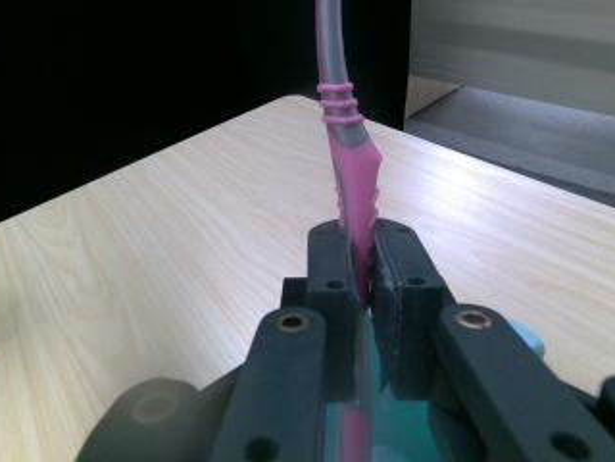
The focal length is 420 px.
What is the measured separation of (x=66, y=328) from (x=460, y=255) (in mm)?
304

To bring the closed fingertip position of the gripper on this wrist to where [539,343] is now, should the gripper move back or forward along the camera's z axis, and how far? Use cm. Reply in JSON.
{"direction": "forward", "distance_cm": 3.7}

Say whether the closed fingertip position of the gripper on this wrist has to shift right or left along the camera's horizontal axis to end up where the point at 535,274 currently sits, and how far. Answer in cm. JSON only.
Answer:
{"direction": "right", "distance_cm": 14.4}

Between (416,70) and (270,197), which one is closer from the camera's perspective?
(270,197)

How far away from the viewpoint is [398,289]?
0.249 ft

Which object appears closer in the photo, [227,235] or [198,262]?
[198,262]

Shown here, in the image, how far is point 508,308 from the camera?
0.265 metres

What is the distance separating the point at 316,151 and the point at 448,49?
1.249 metres

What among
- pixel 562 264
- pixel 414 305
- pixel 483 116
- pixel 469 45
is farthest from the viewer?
pixel 483 116

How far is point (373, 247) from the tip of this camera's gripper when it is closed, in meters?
0.015

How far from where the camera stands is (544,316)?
0.255 metres

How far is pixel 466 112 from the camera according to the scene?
186.8 centimetres

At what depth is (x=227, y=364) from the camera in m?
0.271

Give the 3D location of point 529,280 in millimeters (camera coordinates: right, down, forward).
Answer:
(151, 33, 278)

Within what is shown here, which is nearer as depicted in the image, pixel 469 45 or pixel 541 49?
pixel 541 49

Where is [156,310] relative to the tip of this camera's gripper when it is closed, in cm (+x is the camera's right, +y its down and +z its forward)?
(-12.6, 5.4, 20.7)

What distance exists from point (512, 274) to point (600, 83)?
1.203m

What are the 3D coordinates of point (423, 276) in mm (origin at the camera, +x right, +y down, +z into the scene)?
(22, 8, 78)

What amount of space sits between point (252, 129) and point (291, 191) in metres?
0.166

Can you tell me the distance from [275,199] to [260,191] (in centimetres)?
2.4

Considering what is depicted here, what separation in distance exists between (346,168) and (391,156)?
0.356m

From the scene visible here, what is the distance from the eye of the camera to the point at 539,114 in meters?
1.733

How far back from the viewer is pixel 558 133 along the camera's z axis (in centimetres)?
159.8

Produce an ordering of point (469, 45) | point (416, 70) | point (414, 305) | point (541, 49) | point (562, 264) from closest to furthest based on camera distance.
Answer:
point (414, 305) < point (562, 264) < point (541, 49) < point (469, 45) < point (416, 70)

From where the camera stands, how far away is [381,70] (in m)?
1.226

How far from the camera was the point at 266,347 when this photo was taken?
64 millimetres

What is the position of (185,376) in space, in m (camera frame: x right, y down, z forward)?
(-0.078, 0.093, 0.270)
